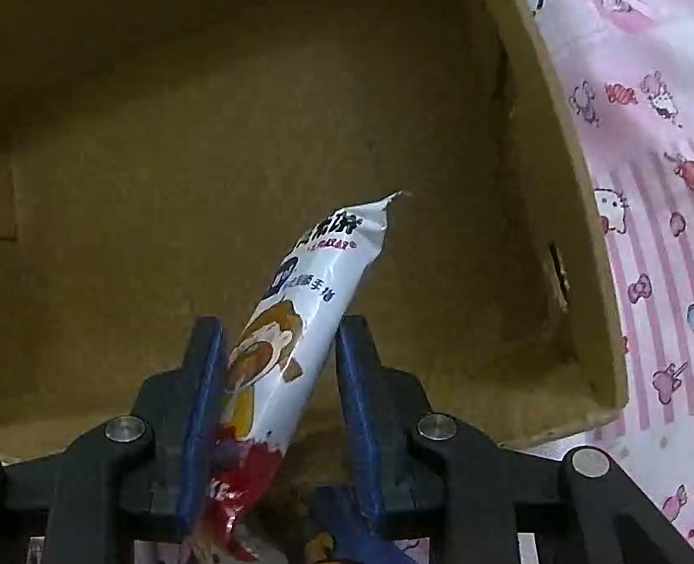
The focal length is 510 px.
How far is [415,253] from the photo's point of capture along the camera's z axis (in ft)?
0.665

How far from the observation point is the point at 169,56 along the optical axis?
8.96 inches

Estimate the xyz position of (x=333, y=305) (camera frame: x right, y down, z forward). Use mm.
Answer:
(-3, 5, 118)

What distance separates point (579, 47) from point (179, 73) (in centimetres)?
19.1

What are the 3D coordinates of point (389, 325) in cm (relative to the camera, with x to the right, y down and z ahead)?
(1.7, 1.7, 20.3)

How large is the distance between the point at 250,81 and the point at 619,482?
0.694 ft

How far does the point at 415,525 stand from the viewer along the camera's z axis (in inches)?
2.90

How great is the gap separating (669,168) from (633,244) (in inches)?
1.35

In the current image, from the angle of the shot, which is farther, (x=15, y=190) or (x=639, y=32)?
(x=15, y=190)

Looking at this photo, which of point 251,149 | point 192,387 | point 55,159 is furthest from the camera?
point 55,159

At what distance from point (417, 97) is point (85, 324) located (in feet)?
0.653

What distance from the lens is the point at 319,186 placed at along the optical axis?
0.211 meters

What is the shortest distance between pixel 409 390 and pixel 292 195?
136 mm

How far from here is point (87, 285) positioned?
24.4cm

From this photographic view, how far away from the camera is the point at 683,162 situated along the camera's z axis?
16.9 centimetres

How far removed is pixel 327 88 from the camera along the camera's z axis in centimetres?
20.9

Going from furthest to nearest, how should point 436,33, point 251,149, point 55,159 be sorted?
point 55,159 > point 251,149 > point 436,33

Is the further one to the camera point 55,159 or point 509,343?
point 55,159

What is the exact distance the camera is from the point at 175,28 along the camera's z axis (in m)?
0.216

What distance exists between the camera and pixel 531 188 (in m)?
0.155

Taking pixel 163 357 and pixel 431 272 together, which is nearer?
pixel 431 272

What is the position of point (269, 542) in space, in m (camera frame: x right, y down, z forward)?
(-0.025, 0.097, 0.170)

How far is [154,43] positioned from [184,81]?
28 mm
